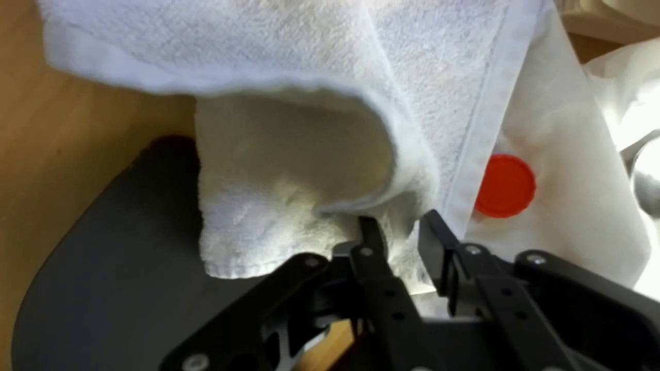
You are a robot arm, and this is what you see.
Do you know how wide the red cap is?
2.6 cm
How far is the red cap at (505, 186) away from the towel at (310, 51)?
11.5 cm
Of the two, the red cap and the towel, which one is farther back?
The red cap
